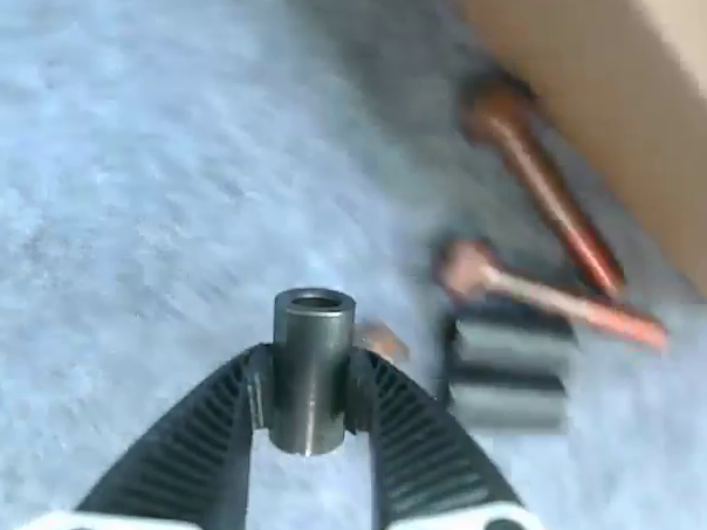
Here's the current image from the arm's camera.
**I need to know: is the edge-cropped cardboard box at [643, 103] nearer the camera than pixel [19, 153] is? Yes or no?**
yes

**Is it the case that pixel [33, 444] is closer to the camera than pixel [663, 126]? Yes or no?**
no

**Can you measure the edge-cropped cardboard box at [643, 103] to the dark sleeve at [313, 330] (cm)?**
7.8 centimetres

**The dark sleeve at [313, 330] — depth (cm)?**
11.1 centimetres

